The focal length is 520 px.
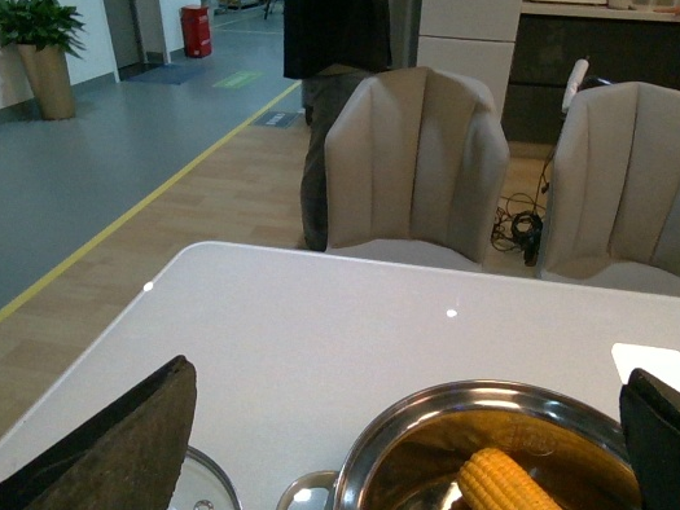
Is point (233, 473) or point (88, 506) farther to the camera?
point (233, 473)

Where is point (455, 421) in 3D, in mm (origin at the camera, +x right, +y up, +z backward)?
(87, -125, -382)

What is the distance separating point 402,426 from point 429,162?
1118 millimetres

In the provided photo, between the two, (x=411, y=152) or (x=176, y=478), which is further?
(x=411, y=152)

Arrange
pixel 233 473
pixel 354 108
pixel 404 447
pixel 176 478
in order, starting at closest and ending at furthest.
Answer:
pixel 176 478, pixel 404 447, pixel 233 473, pixel 354 108

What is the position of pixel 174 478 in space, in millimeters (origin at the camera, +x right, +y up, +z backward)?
(-29, -40, -91)

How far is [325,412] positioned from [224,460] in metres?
0.12

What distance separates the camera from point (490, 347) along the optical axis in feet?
2.15

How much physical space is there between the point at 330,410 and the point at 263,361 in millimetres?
113

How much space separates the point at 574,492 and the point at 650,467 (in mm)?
347

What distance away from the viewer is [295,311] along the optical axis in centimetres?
71.6

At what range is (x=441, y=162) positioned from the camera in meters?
1.39

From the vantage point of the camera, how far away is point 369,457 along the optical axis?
0.34m

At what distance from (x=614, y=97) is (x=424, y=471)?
49.20 inches

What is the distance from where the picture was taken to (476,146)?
131.5cm

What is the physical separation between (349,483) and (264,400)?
259 mm

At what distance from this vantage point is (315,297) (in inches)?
29.40

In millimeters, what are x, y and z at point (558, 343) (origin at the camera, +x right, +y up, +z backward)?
(286, -116, -662)

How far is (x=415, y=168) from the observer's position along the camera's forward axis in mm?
1437

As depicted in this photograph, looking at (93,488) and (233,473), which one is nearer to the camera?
(93,488)

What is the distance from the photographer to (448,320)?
0.70 metres

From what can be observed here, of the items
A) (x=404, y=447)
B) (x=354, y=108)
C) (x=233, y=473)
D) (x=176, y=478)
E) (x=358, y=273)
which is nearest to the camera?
(x=176, y=478)

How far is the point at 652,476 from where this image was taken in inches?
3.45
